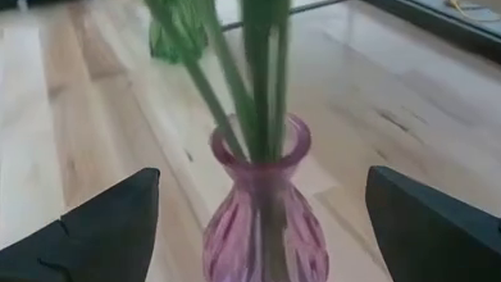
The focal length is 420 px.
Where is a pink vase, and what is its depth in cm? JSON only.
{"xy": [264, 242], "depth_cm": 16.6}
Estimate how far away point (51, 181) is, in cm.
30.9
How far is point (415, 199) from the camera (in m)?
0.084
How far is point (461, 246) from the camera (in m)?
0.070
